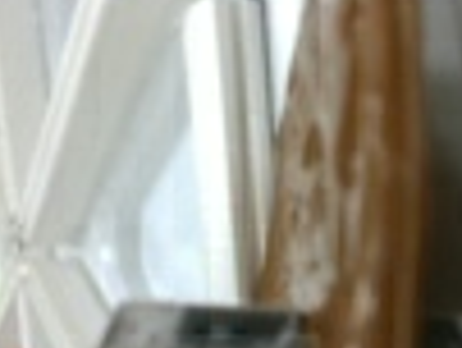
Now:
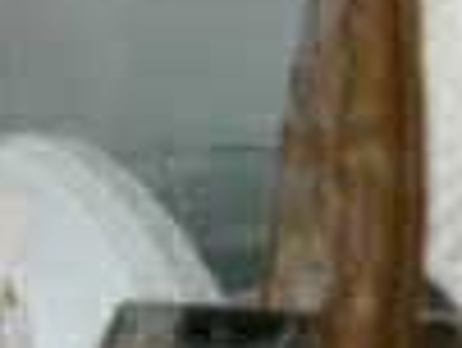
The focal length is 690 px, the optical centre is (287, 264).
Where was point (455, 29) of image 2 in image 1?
out of view
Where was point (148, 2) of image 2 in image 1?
out of view
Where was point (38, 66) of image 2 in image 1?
out of view
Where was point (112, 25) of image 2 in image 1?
out of view
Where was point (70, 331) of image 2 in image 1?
out of view
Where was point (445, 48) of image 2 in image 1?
out of view
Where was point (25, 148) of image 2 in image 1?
out of view
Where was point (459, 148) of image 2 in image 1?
out of view
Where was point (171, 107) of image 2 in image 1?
out of view
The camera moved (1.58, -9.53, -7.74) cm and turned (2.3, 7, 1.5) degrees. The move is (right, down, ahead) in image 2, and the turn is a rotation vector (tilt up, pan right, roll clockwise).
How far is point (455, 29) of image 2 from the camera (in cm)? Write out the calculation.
Match in image 1: out of view, so can't triangulate
Depth by eye ≈ 19.0 cm
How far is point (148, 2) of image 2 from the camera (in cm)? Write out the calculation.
Match in image 1: out of view, so can't triangulate
Depth by eye ≈ 30.0 cm
